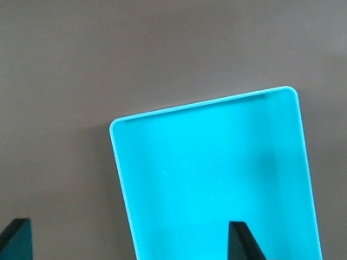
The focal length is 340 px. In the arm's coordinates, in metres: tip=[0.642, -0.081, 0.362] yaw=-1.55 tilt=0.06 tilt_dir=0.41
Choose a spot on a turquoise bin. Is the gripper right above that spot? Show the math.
Turquoise bin: pixel (205, 107)
Spot straight below the gripper: (151, 131)
Error right in the picture ~ 0.083 m
Error up in the picture ~ 0.036 m
Picture right, in the arm's axes = (cos(yaw), sin(yaw)) = (cos(-1.55), sin(-1.55)) = (0.021, -1.000)
Picture up, in the arm's axes = (-sin(yaw), cos(yaw)) = (1.000, 0.021)
Move = error right * picture right + error up * picture up = 0.083 * (0.021, -1.000) + 0.036 * (1.000, 0.021) = (0.038, -0.082) m
New position = tip + move = (0.642, -0.081) + (0.038, -0.082) = (0.680, -0.163) m
Distance to move = sqrt(0.038**2 + (-0.082)**2) = 0.090 m
Lined up (within 0.02 m)? 0.090 >= 0.02, so no
